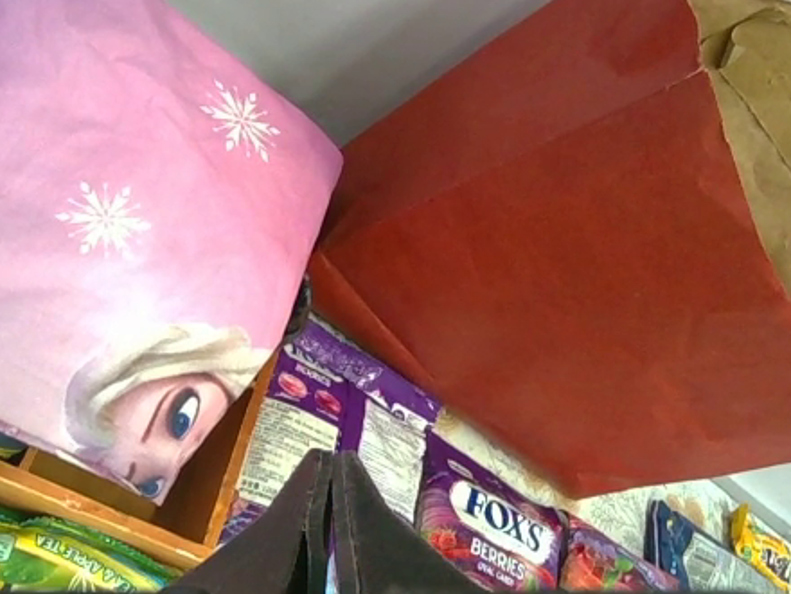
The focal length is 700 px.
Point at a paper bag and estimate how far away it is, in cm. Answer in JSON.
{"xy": [631, 236], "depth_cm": 27.2}
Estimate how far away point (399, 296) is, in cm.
38.3
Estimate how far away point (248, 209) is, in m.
0.313
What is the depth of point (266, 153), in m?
0.329
